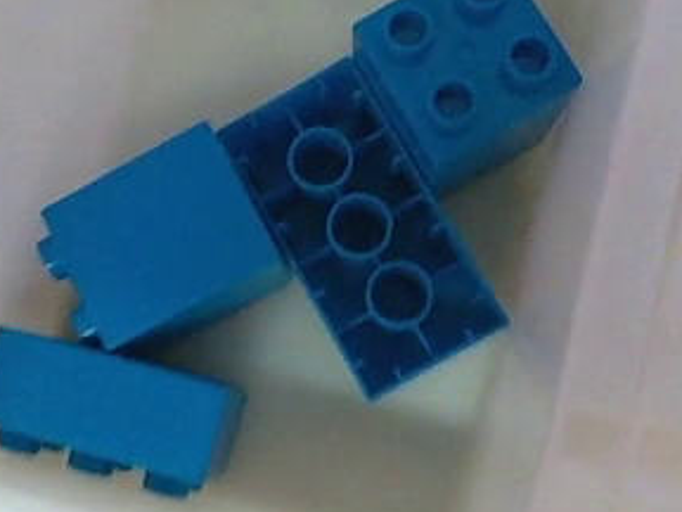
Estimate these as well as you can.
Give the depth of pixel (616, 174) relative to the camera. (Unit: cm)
13.5

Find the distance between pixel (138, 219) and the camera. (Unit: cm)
18.0

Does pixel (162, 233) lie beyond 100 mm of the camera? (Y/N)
Y

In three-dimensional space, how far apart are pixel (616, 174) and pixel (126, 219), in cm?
9.3

